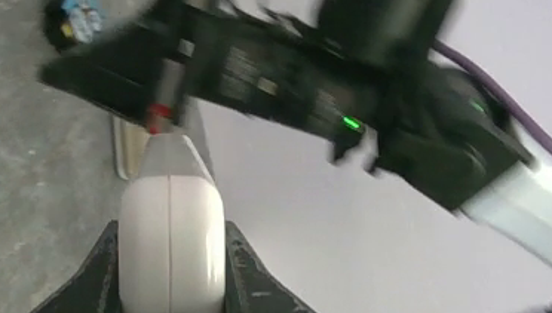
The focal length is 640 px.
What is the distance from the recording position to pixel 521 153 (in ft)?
1.295

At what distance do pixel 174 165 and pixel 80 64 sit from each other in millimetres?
307

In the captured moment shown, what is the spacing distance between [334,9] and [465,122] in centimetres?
9.9

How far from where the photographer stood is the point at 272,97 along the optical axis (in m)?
0.381

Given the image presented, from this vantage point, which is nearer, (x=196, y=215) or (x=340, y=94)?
(x=196, y=215)

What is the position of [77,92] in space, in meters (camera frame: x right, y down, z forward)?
(-0.127, -0.041, 0.397)

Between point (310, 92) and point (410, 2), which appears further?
point (310, 92)

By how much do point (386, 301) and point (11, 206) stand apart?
1.953ft

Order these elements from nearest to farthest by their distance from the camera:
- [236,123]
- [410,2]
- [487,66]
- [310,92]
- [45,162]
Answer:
1. [410,2]
2. [310,92]
3. [45,162]
4. [487,66]
5. [236,123]

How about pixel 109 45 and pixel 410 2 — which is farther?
pixel 109 45

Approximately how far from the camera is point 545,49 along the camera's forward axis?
2.567 ft

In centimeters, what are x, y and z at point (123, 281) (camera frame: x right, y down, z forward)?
(-2.3, 1.9, 9.5)

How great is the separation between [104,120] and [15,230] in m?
0.173

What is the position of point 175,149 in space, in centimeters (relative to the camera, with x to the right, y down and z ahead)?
(-2.0, -0.1, 12.4)

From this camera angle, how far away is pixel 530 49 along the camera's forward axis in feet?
2.576

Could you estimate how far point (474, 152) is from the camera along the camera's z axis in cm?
38.6

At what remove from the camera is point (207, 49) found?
366mm

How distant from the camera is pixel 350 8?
35.4 cm

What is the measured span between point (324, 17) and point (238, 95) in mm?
67

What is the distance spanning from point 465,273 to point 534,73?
262mm

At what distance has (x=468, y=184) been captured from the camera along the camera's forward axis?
0.396 meters

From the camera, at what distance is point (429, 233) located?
0.852 m

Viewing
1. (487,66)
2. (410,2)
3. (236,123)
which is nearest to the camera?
(410,2)
